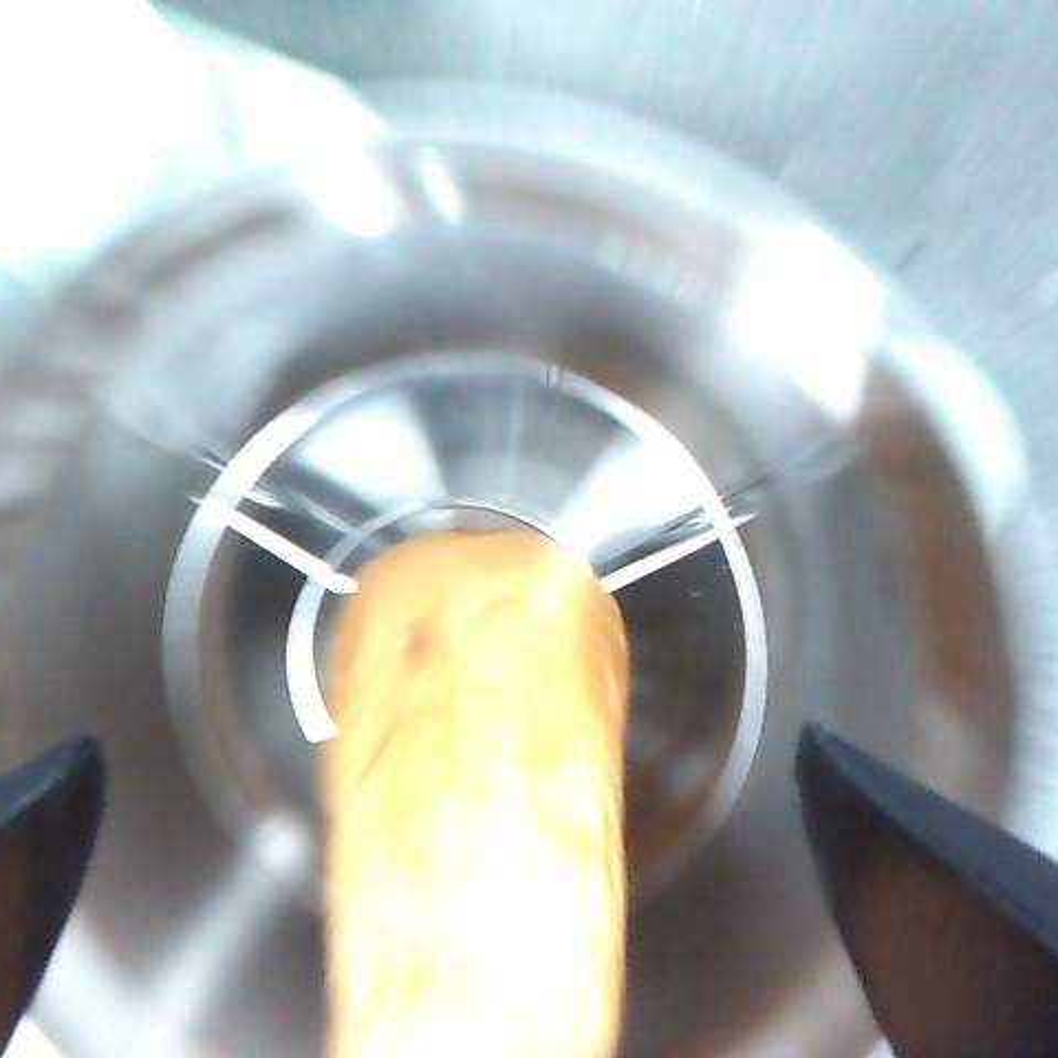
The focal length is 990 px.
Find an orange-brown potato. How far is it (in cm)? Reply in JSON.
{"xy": [477, 796], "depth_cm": 13.3}
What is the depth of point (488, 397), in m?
0.256
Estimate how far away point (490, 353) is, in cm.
25.5
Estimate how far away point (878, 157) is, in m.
0.255
